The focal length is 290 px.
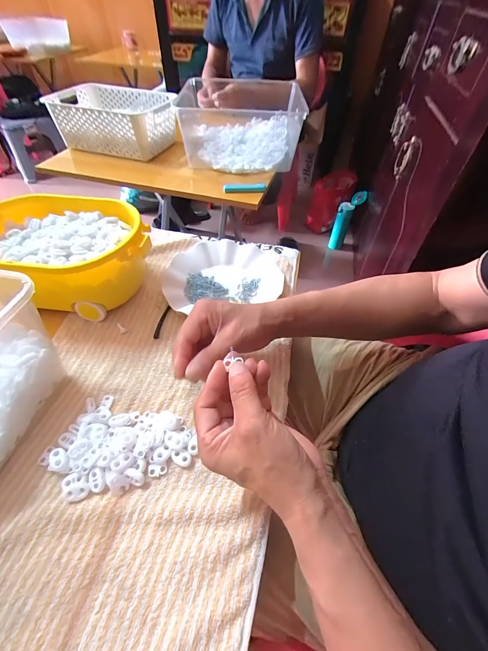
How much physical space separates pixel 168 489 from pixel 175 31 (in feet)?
6.047

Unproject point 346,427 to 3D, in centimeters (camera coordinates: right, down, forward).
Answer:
(13.8, 13.7, 39.0)

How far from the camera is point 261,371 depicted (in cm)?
26.5

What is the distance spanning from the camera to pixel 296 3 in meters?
1.051

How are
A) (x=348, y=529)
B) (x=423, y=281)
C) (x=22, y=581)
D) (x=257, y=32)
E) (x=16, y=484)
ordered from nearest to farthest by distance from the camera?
(x=348, y=529) → (x=22, y=581) → (x=16, y=484) → (x=423, y=281) → (x=257, y=32)

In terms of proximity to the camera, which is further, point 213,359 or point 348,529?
point 213,359

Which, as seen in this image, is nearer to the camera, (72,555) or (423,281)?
(72,555)

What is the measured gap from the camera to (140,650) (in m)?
0.218

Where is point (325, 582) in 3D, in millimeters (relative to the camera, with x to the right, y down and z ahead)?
(53, 169, 191)

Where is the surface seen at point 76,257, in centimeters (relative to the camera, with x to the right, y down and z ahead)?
(-21.8, -8.9, 37.8)

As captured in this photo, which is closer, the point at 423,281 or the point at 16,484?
the point at 16,484

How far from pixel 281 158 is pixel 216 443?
0.760m

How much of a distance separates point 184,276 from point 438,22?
3.272ft

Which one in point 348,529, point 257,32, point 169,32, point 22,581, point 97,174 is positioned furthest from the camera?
point 169,32

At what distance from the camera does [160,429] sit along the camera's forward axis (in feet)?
1.033

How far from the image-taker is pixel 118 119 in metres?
0.708

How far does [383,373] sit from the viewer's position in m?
0.419

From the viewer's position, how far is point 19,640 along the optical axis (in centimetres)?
22.0

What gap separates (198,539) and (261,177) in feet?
2.495

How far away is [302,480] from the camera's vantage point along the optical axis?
0.687 ft

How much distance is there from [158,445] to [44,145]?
7.740 ft

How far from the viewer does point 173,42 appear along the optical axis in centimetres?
135.4

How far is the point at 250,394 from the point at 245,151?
0.773 meters
